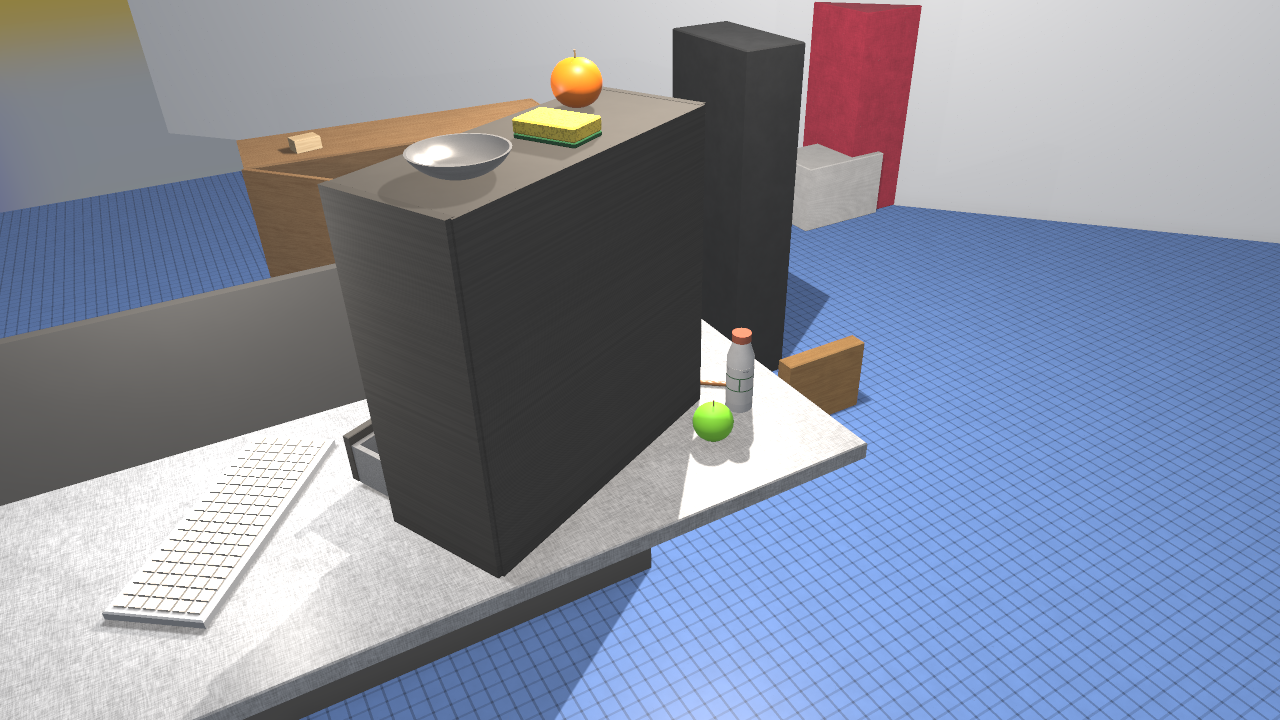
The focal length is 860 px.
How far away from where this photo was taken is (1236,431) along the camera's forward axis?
270.5cm

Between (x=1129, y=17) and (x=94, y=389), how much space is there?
13.132 ft

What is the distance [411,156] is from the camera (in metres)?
0.932

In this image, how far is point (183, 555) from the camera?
3.607 feet

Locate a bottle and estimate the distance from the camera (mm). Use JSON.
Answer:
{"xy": [740, 372], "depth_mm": 1326}

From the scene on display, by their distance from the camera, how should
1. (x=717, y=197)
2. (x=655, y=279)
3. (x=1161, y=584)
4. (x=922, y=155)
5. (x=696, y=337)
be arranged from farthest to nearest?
(x=922, y=155) > (x=717, y=197) > (x=1161, y=584) > (x=696, y=337) > (x=655, y=279)

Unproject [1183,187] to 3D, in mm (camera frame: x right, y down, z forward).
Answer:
(2460, -781, 3898)

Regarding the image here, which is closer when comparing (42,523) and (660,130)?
(660,130)

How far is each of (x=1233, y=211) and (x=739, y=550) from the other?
3.108 m

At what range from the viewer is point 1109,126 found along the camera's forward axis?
3873 millimetres

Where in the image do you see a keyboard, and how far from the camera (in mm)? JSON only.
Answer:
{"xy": [221, 534], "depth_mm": 1128}

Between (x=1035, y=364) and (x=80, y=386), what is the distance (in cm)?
285.5

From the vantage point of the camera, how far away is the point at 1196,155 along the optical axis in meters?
3.817

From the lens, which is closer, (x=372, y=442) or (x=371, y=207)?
(x=371, y=207)

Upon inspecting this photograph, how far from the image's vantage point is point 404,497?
1.121 metres

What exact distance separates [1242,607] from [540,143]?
2.106 meters

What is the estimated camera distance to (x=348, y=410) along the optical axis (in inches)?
54.97

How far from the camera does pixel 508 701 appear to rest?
1921 mm

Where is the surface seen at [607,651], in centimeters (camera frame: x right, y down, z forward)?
(-7.7, 68.8, 203.2)
